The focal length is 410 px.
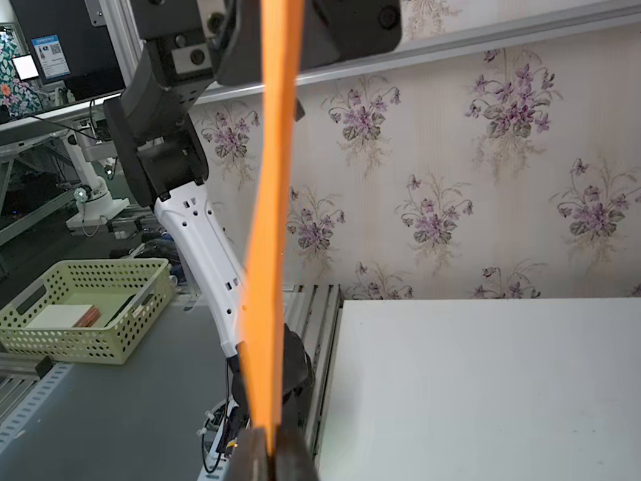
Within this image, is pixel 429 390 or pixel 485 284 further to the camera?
pixel 485 284

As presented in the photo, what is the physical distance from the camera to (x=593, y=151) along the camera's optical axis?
663mm

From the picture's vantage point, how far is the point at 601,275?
0.750 meters

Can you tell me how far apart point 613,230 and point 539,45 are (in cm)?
30.1

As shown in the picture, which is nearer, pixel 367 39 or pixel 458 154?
pixel 367 39

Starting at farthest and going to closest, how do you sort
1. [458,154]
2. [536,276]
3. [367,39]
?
[536,276] → [458,154] → [367,39]

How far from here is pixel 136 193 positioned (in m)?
0.449

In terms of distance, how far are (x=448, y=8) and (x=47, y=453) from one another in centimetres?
82.0

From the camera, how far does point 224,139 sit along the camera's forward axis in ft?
2.407

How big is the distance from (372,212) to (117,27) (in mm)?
524

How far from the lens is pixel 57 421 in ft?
1.969

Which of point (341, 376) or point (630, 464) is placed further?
point (341, 376)

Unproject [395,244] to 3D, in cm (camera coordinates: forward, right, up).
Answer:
(77.5, 13.0, -0.4)

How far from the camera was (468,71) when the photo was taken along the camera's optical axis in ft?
2.067

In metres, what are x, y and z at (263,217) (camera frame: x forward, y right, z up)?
(0.074, -0.011, 0.004)

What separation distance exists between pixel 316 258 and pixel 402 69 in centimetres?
35.3

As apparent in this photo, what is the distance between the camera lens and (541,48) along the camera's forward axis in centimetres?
60.9

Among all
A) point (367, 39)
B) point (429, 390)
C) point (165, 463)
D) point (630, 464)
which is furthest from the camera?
point (429, 390)

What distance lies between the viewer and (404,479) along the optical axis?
489 millimetres

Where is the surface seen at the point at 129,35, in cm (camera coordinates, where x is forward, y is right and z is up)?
(62.8, -31.8, 31.9)

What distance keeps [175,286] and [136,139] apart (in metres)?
0.502

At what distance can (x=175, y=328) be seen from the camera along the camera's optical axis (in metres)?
0.761

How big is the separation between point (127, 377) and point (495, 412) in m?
0.548
